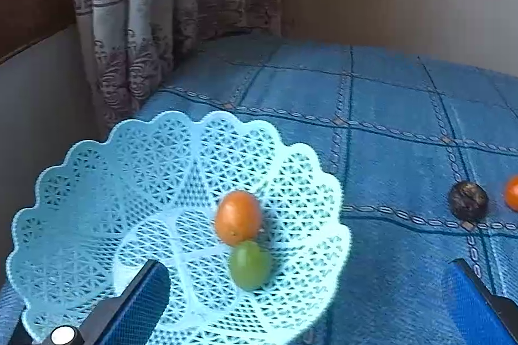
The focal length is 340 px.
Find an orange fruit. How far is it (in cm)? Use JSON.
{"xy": [237, 219], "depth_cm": 21.3}
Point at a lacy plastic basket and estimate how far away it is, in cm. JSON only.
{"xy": [139, 196], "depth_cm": 24.9}
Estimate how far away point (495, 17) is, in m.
1.013
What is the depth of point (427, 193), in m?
0.297
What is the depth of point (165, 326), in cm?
18.1
